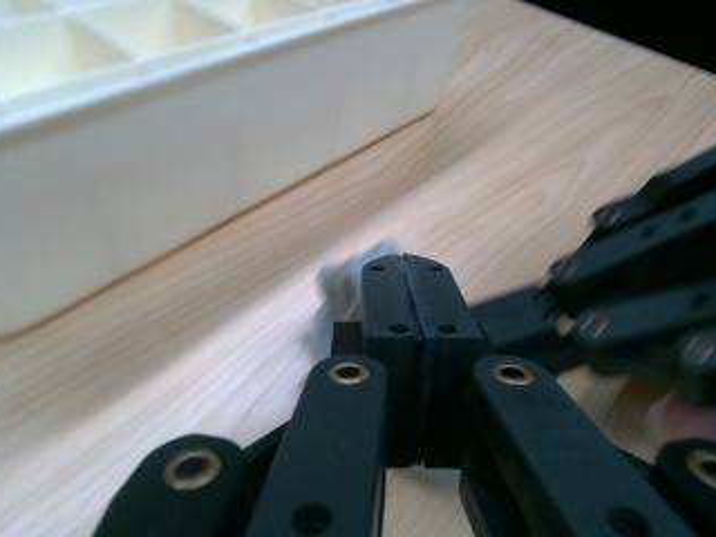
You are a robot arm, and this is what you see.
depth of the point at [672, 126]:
33.5 centimeters
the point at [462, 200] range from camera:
24.8 centimeters
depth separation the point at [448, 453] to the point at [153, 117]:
6.8 centimeters
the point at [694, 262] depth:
12.9 centimeters
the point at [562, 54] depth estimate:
40.2 centimeters
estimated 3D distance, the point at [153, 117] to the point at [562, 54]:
36.7 centimeters
